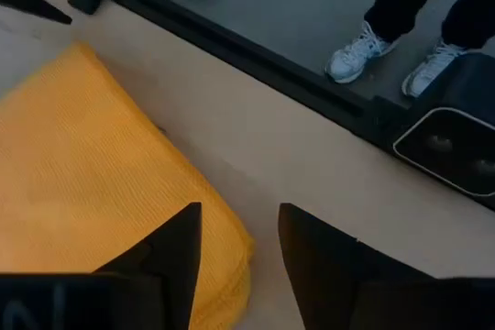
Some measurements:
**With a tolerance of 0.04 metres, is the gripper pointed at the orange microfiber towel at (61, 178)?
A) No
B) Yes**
A

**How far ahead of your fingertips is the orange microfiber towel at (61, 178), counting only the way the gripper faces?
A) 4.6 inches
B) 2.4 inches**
B

